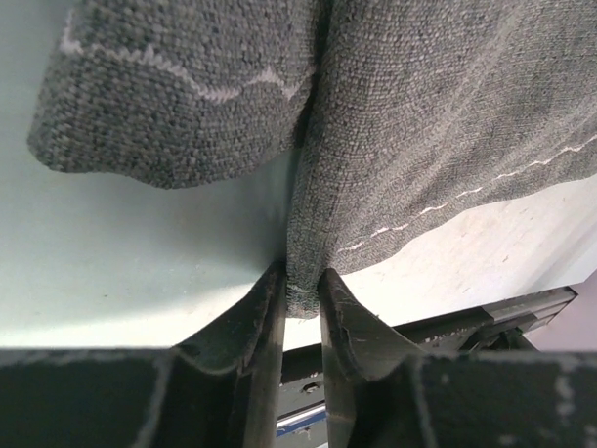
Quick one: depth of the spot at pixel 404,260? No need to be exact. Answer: Approximately 8 inches.
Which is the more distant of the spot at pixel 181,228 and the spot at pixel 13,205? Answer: The spot at pixel 181,228.
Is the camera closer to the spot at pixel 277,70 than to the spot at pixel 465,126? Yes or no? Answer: Yes.
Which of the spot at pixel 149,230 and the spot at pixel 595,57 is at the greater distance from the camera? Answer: The spot at pixel 595,57.
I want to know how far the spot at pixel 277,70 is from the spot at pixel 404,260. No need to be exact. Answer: Approximately 6 inches.
